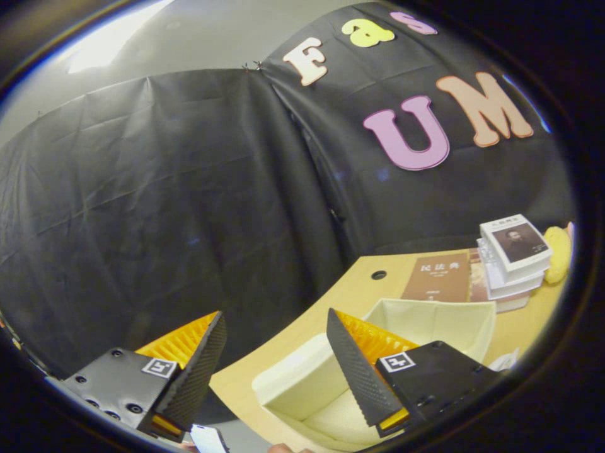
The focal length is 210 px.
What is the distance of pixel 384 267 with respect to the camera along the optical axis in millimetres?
678

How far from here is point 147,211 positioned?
544 mm

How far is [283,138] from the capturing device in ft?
3.176

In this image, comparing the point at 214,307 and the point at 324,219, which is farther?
the point at 324,219

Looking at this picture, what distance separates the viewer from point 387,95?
68.6 centimetres

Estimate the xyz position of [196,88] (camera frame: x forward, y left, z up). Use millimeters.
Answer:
(725, 506, 838)

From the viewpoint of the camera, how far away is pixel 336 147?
997 millimetres

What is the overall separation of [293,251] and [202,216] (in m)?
0.406

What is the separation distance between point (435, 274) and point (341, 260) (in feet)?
1.950

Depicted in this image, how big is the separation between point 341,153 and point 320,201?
31.1cm

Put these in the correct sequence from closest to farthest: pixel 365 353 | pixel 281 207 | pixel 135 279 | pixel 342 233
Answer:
pixel 365 353, pixel 135 279, pixel 281 207, pixel 342 233

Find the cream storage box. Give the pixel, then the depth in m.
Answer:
(436, 321), 0.231 m

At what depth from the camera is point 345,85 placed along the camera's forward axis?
791 millimetres

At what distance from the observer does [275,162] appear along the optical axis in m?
0.937

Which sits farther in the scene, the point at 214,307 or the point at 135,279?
the point at 214,307

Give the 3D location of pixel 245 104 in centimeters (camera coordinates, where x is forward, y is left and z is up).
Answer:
(88.4, 27.5, 74.8)

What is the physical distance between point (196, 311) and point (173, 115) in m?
0.919

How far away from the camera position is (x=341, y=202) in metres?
1.071
